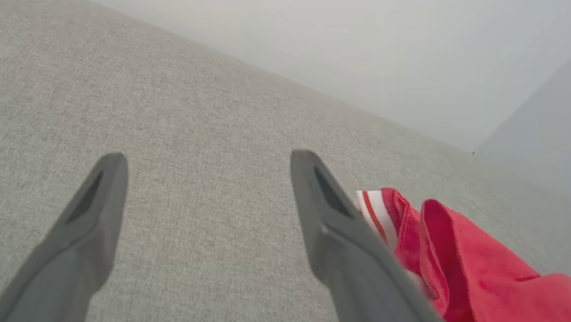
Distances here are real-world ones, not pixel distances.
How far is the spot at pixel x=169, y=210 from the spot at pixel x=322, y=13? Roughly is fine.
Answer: approx 49 cm
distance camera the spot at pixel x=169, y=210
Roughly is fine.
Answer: Looks like 26 cm.
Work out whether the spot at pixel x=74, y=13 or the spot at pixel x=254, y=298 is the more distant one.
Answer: The farther one is the spot at pixel x=74, y=13.
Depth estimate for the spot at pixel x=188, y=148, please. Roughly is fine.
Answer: Close to 30 cm.
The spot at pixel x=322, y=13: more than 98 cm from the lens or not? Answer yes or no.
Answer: no
